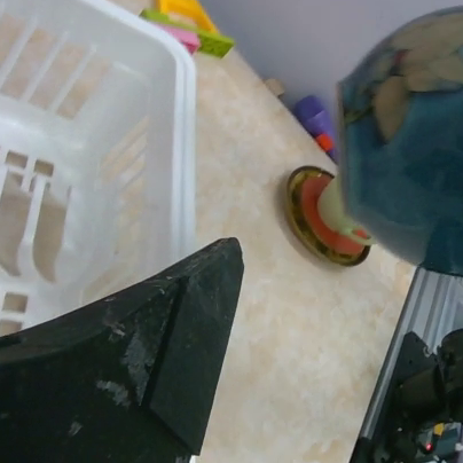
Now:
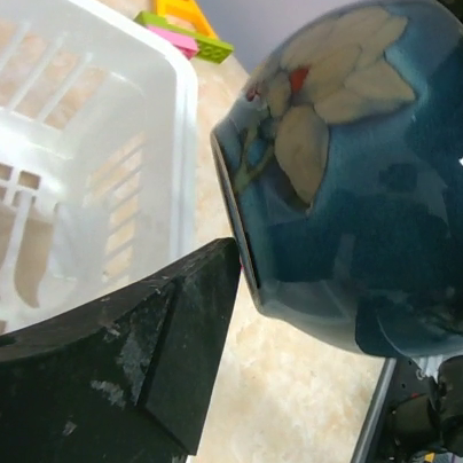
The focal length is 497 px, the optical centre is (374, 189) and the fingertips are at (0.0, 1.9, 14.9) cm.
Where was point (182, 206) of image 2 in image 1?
[184, 192]
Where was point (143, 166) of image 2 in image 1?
[147, 153]
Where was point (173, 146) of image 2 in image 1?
[174, 134]
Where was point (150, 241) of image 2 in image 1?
[156, 220]
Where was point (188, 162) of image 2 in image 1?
[189, 149]
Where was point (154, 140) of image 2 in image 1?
[157, 128]
